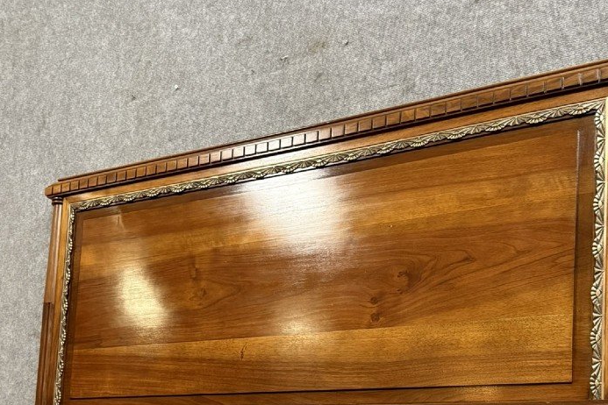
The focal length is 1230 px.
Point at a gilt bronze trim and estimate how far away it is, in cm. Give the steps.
Pixel: (375, 152)
Edges: (68, 236), (604, 177)
Size in the image = sqrt((604 - 68)^2 + (236 - 177)^2) = 539 px
Actual size ≈ 100.4 cm
Distance from the camera = focal length * actual size / size in the image = 1230 * 100.4 / 539 = 229.1 cm
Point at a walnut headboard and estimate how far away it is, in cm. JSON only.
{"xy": [357, 260], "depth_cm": 238.1}
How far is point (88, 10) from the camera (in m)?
3.052
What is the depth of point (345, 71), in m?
2.583
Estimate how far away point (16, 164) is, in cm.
310.5
